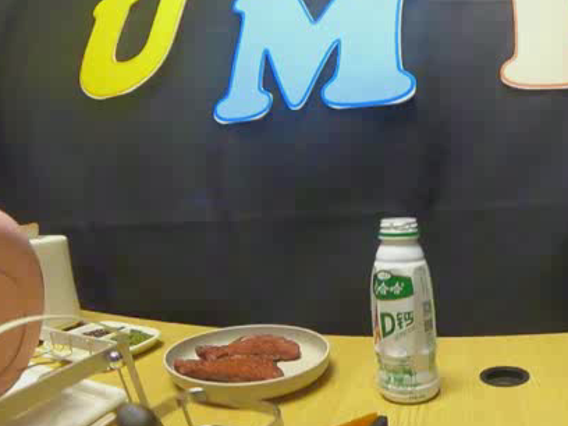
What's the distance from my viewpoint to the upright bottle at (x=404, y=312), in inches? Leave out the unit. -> 15.1
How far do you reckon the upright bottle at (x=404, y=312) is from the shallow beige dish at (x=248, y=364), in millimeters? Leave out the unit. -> 199
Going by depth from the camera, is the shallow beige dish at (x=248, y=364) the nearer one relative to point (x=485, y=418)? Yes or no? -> no
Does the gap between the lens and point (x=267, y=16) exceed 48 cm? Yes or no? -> yes
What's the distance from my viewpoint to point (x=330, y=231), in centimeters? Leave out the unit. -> 68.6
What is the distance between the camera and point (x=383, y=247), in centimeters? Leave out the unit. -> 39.7
